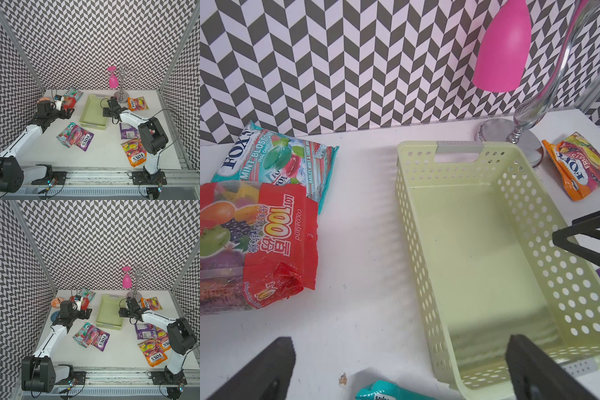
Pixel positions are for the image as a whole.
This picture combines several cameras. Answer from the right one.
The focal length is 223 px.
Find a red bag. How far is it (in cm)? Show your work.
Position in the image: (216, 249)
Endpoints: (209, 183), (209, 314)
Span in the image = 314 − 183 = 131 px
Actual span ≈ 15.3 cm
Depth = focal length × actual span ÷ span in the image = 223 × 15.3 ÷ 131 = 26.0 cm
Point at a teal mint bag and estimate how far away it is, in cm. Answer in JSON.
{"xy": [276, 158], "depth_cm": 36.3}
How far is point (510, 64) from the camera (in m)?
0.356
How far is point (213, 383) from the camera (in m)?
0.227
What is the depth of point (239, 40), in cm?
30.6
